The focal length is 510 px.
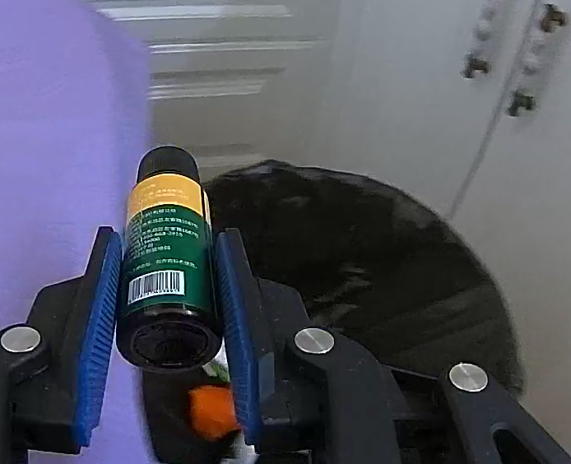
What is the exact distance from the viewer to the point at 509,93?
481 mm

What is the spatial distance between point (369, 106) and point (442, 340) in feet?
1.612

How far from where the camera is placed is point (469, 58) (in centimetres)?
49.2

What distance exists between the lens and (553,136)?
0.441m

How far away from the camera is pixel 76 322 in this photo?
0.274 feet

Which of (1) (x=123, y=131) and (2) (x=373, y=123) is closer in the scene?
(1) (x=123, y=131)

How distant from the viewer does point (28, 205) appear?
216 mm

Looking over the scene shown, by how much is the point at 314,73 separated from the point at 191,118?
0.775 ft

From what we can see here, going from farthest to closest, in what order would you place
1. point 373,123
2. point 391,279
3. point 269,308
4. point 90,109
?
point 373,123
point 391,279
point 90,109
point 269,308

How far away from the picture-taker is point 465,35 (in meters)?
0.526

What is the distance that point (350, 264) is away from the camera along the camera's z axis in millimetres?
411

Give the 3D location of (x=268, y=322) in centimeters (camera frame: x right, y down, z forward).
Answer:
(-0.3, 1.7, 9.2)

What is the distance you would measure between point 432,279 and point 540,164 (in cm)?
20.0

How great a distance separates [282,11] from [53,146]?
61.5 centimetres

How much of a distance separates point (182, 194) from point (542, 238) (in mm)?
453

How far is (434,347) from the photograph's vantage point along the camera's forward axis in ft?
1.127

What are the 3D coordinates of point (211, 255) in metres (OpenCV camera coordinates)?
(-0.017, 0.006, 0.122)

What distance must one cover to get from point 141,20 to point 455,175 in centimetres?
50.8

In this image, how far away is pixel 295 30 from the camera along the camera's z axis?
0.798 m

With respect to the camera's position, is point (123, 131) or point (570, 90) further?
point (570, 90)

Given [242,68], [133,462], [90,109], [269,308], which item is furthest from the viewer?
[242,68]

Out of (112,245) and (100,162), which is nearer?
(112,245)

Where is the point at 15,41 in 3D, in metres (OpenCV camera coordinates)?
(-0.196, -0.136, 0.314)
